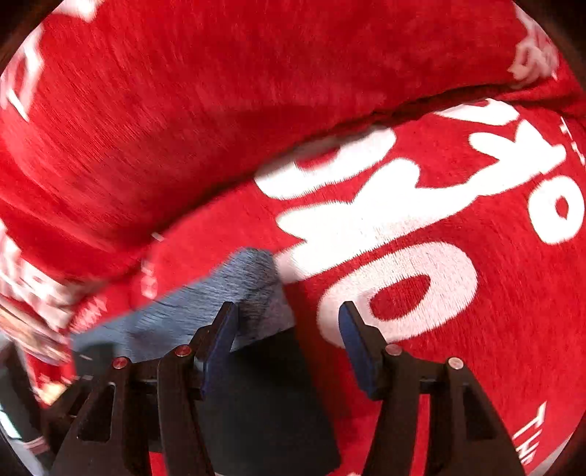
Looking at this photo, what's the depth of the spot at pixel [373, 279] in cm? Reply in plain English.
Estimated at 15.1 centimeters.

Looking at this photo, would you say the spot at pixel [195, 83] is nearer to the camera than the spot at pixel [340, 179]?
yes

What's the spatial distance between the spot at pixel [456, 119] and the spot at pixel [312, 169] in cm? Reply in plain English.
Looks like 15.9 centimeters.

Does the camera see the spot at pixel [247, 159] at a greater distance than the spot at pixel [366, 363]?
yes

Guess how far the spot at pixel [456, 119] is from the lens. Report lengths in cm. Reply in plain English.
Its depth is about 14.1 centimeters.

